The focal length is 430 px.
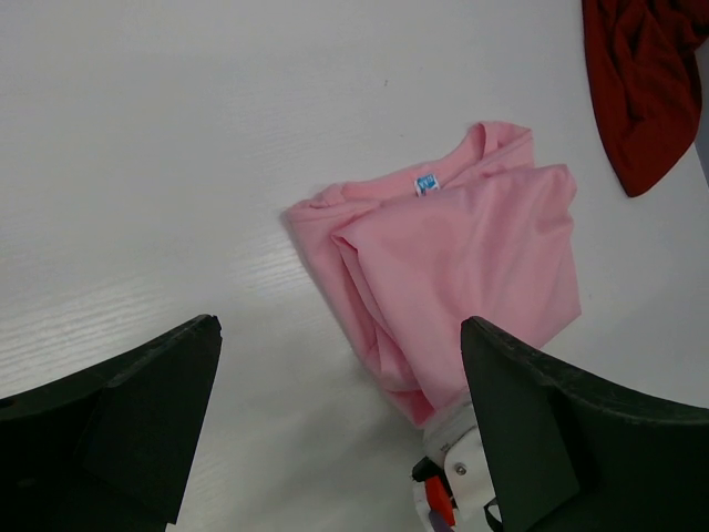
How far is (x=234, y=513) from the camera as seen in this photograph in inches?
11.79

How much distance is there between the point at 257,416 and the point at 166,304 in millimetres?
103

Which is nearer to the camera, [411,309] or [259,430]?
[259,430]

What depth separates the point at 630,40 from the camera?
1.728 ft

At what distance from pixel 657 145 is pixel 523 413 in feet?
1.929

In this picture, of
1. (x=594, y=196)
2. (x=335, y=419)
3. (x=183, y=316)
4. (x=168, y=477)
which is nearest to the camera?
(x=168, y=477)

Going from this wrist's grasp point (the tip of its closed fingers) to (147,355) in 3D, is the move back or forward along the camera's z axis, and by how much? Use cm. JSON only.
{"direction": "back", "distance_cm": 4.7}

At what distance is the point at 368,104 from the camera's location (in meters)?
0.381

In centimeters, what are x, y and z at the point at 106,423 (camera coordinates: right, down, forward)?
(-4.8, 2.9, 8.2)

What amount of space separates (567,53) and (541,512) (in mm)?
552

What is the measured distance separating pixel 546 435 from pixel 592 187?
484 mm

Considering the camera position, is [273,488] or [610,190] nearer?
[273,488]

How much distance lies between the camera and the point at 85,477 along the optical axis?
75 millimetres

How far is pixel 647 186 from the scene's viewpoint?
0.516m

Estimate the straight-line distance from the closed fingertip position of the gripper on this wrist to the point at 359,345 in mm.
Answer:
203

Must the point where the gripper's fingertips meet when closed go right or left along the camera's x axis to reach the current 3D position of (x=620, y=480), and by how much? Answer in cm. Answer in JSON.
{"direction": "right", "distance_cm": 4.2}

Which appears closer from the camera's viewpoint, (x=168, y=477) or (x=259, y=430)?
(x=168, y=477)

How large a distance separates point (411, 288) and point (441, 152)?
14.4 cm

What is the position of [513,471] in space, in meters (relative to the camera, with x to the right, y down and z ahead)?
(0.036, 0.046, 0.099)

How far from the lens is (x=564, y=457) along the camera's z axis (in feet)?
0.243

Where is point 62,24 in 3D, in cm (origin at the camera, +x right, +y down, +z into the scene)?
(-20.0, -16.7, 29.1)

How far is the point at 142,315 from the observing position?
0.291 meters

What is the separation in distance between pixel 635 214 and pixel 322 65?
405 mm

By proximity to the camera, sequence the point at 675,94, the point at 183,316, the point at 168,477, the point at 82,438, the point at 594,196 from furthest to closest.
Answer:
the point at 675,94 → the point at 594,196 → the point at 183,316 → the point at 168,477 → the point at 82,438

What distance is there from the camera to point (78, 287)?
0.278 metres

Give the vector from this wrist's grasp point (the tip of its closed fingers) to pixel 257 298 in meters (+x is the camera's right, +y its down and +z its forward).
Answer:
(-0.069, 0.003, 0.174)

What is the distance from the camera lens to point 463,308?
0.365m
